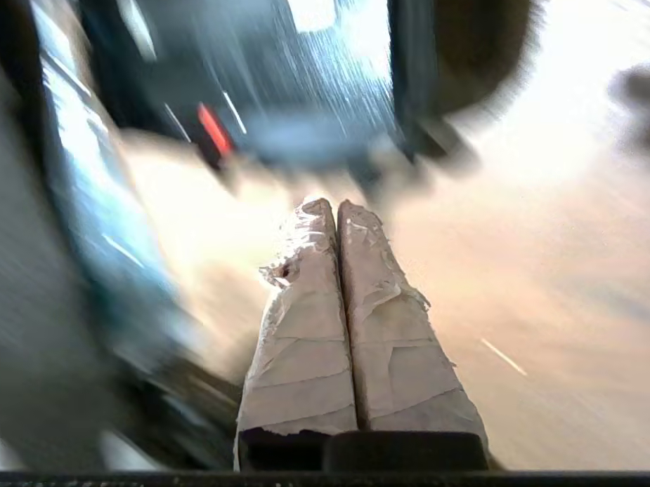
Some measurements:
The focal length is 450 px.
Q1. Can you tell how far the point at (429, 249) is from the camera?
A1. About 485 millimetres from the camera.

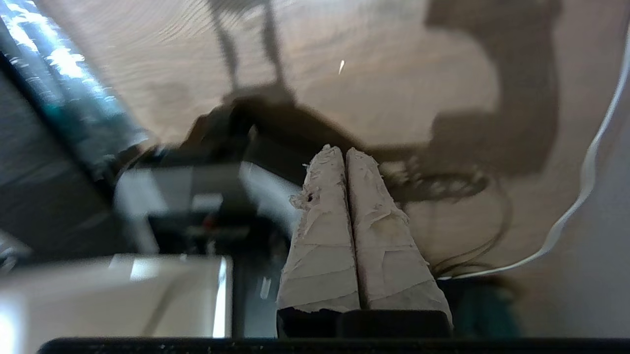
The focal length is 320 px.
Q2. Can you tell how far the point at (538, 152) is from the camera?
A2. About 628 millimetres from the camera.

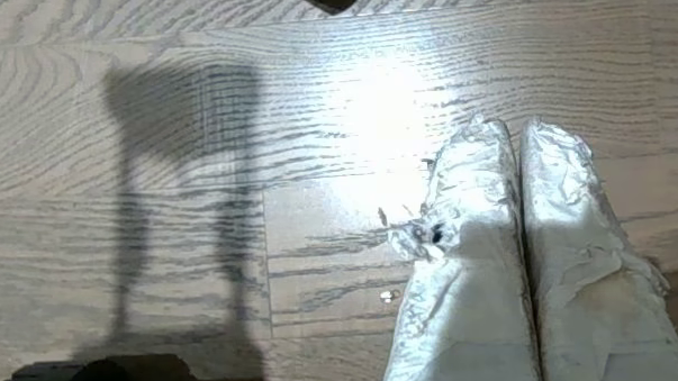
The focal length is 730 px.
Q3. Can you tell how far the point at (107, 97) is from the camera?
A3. About 654 millimetres from the camera.

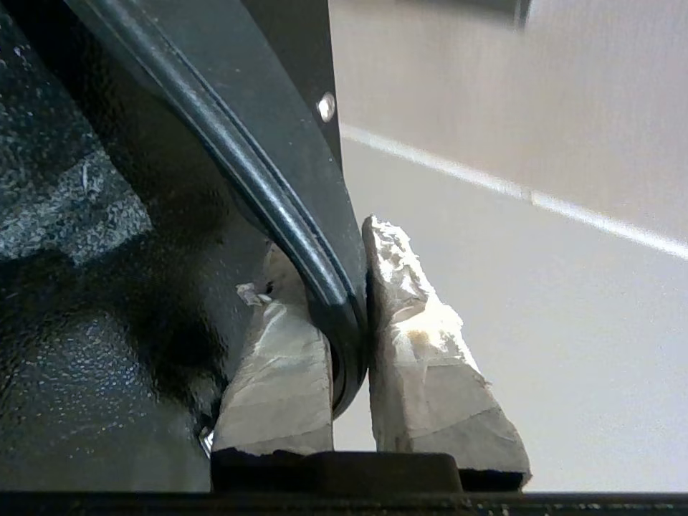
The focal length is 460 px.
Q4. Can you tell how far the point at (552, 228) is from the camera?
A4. About 483 millimetres from the camera.

